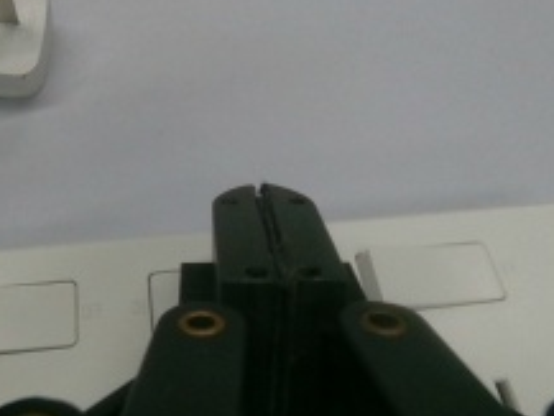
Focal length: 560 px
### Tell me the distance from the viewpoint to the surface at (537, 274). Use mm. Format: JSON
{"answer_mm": 128}

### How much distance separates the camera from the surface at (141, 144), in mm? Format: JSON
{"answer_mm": 161}

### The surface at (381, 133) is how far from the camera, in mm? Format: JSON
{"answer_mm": 177}

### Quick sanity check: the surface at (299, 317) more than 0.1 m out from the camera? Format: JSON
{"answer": false}

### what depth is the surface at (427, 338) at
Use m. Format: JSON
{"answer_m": 0.071}

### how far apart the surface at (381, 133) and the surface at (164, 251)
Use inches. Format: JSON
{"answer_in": 3.5}

